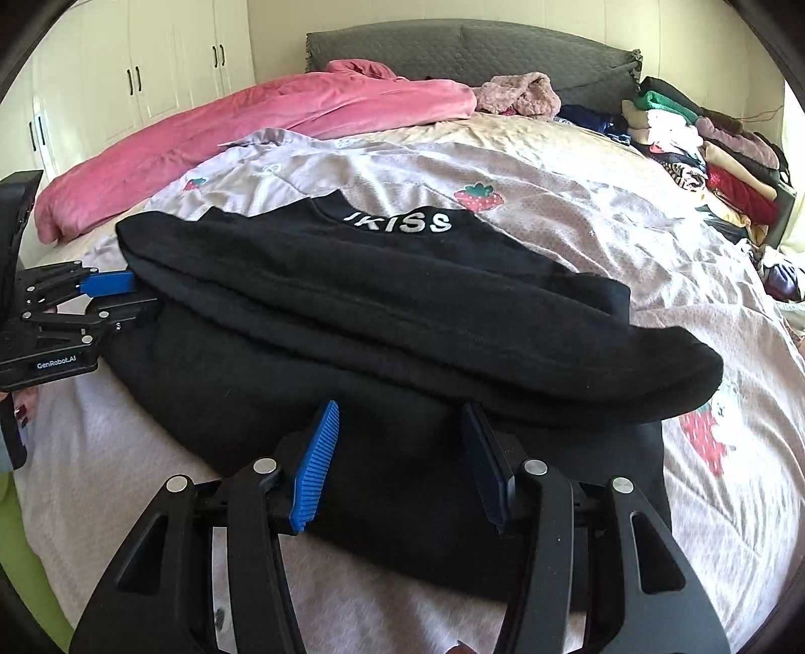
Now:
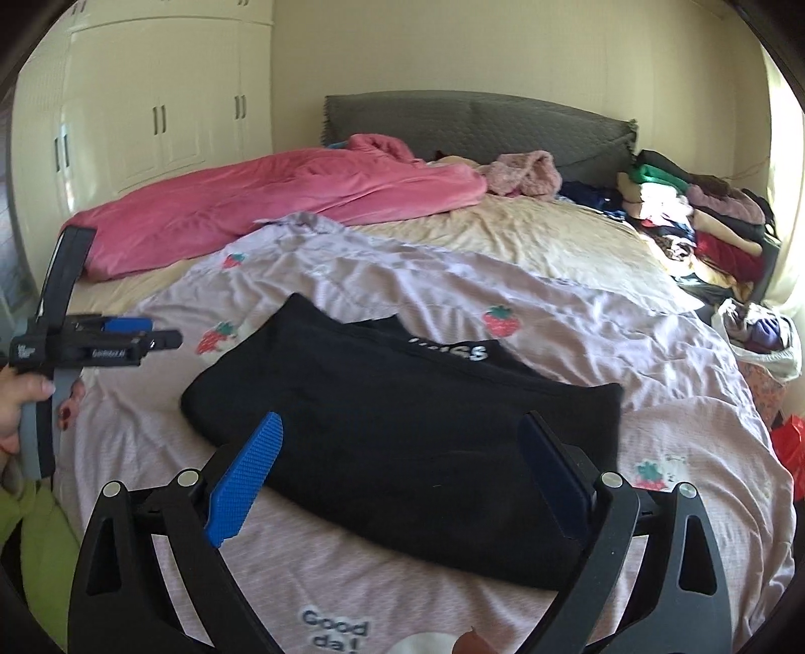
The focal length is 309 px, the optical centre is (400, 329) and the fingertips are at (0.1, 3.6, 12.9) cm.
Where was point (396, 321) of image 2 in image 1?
[340, 198]
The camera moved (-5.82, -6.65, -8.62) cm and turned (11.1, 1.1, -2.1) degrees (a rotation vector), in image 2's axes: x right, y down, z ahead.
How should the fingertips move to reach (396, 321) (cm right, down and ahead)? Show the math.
In image 1: (340, 198)
Lens distortion: too large to triangulate
Estimated depth ≈ 38.5 cm
Right of the camera = (x - centre x) * depth / focal length = (396 - 400) * 38.5 / 309 = -0.5 cm
Down from the camera = (y - centre y) * depth / focal length = (321 - 329) * 38.5 / 309 = -1.0 cm
From the fingertips = (right, down, depth) - fingertips = (-0.5, -1.0, 38.5) - (0.1, 3.6, 12.9) = (-0.6, -4.6, 25.6) cm
Between the fingers? no
